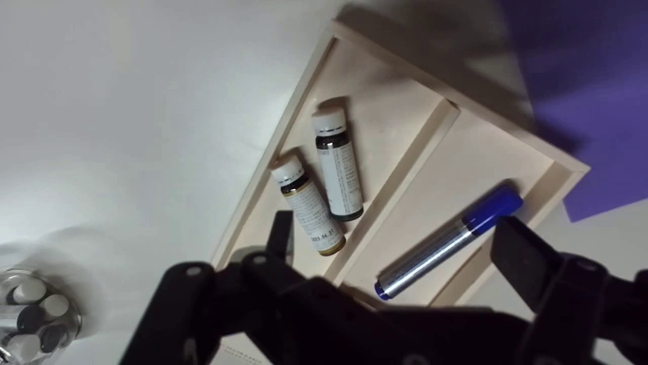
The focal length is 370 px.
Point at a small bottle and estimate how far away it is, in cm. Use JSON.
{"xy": [305, 199], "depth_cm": 26.3}
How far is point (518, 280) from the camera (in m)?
0.140
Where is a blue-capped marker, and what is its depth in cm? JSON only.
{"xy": [500, 203], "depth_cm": 25.1}
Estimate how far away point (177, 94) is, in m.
0.265
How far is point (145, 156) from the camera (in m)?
0.288
